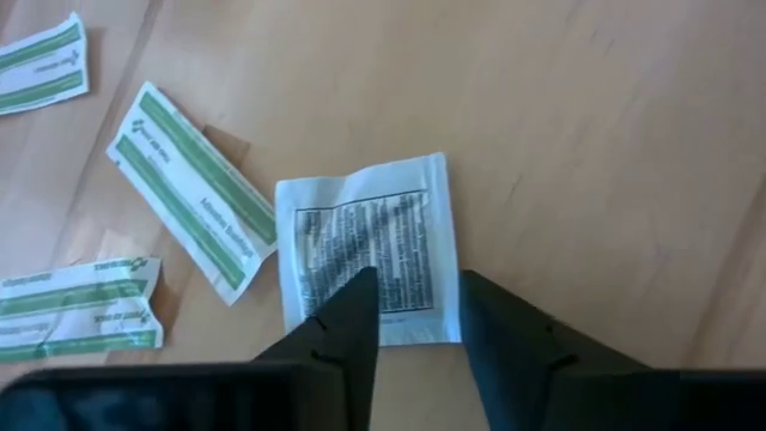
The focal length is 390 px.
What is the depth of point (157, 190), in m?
0.113
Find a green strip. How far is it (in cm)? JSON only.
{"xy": [150, 175], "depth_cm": 11.4}
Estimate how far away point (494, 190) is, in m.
0.083
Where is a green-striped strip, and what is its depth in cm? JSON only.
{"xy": [134, 340], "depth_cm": 12.0}
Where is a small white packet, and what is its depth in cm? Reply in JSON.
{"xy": [76, 310], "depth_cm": 12.8}
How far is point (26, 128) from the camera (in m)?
0.135
